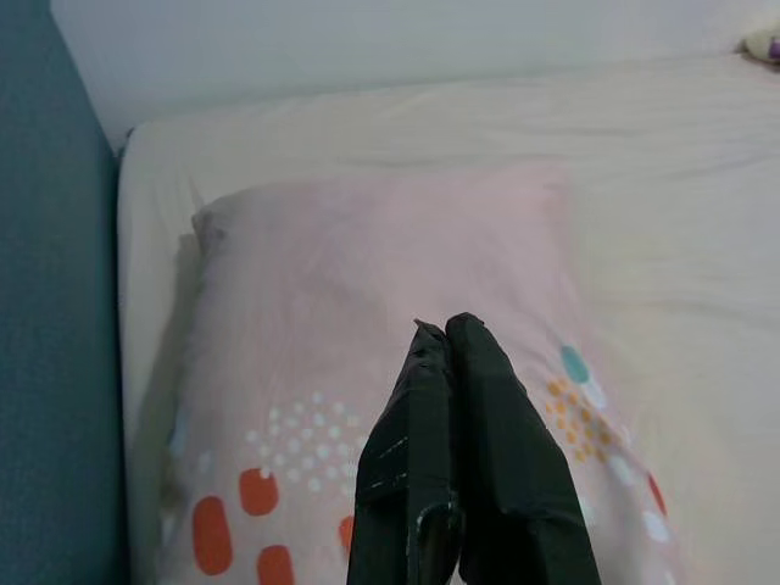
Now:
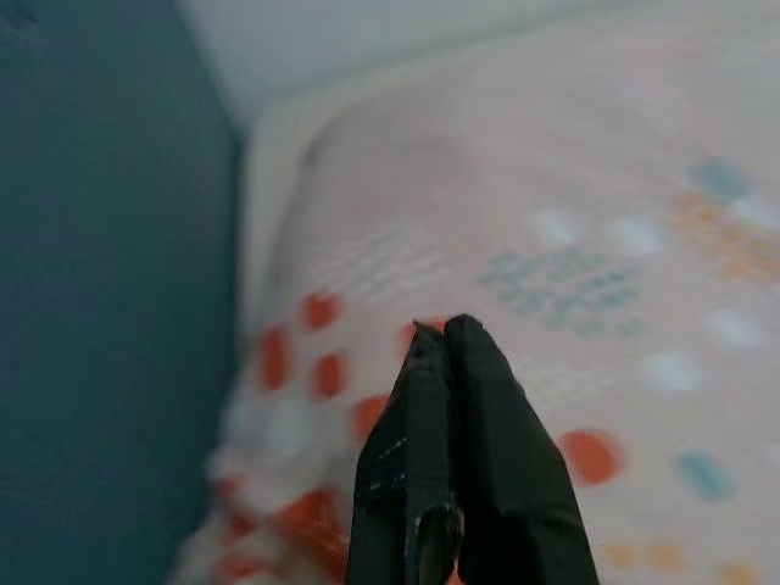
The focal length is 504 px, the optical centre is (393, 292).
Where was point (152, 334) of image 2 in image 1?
[52, 476]
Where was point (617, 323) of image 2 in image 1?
hidden
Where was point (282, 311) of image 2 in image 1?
[224, 499]
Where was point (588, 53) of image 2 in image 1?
[485, 223]
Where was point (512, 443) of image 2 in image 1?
on the gripper
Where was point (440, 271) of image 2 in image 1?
hidden
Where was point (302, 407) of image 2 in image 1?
out of view
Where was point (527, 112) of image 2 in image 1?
[439, 293]
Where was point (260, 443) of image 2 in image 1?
out of view
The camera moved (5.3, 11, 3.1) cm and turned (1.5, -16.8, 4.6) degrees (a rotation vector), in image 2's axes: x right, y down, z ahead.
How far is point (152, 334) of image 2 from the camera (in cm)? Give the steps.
Same point in image 1: (52, 476)
Lens distortion: small
Corrected for the turn = (52, 476) rotated by (-1.5, 16.8, -4.6) degrees = (248, 484)
Disparity in y = 484 - 334 = 150 px
Pixels from centre = 484 - 292 = 192 px
Depth = (focal length * move down - pixels from centre * move ahead) / disparity = (504 * 11 - 192 * 3.1) / 150 = (5544 - 595.2) / 150 = 4948.8 / 150 = 33.0 cm
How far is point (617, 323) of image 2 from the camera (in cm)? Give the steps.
Same point in image 1: hidden, so can't triangulate
Depth ~ 19.7 cm
